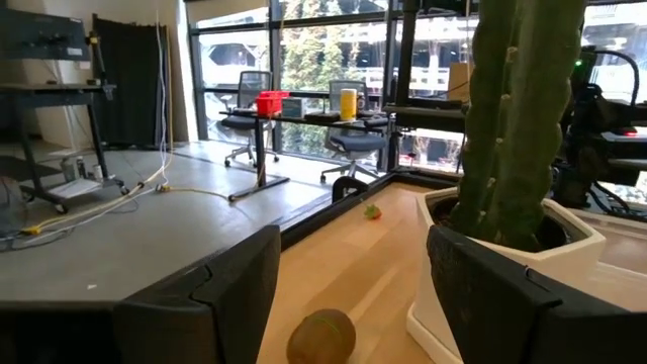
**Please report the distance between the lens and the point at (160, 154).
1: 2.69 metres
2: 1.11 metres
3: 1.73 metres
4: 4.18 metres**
4

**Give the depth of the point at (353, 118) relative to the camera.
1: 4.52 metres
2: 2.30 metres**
2

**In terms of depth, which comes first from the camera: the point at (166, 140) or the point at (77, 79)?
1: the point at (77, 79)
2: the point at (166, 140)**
1

